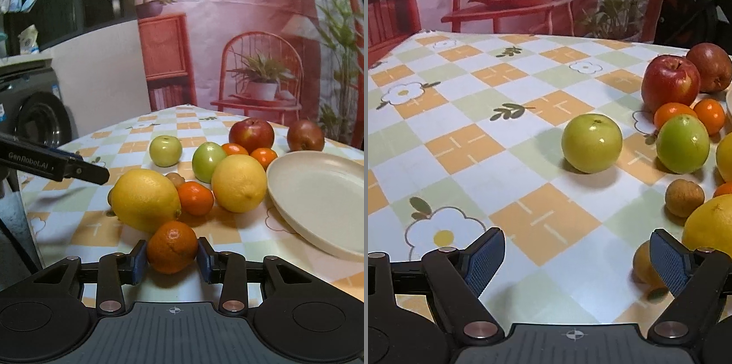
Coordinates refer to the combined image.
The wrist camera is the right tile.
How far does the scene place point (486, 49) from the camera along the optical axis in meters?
0.455

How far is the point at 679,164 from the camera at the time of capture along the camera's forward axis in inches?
9.49

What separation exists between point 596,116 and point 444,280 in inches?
7.40

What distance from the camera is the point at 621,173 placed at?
257mm

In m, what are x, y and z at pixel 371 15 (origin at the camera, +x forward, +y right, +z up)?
(0.598, -0.427, 0.372)

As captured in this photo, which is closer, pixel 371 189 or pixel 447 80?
pixel 371 189

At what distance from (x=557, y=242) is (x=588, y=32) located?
1039 millimetres

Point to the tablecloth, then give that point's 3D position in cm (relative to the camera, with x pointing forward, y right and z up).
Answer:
(453, 143), at (28.4, -8.8, 3.4)

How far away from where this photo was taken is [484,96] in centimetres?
34.7

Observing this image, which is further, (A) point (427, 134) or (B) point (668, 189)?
(A) point (427, 134)

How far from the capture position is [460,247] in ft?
0.670

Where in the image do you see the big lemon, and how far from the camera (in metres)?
[728,227], 0.149 metres

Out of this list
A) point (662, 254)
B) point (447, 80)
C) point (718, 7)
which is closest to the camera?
point (662, 254)

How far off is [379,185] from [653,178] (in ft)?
0.735

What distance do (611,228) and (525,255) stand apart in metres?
0.061

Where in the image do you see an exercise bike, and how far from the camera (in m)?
(726, 1), 1.038 m

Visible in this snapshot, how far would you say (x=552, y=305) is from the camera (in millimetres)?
176

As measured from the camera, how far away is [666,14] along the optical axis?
4.172 feet

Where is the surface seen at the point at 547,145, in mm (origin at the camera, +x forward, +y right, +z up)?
(283, -2, 32)

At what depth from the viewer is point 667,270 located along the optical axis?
4.67 inches
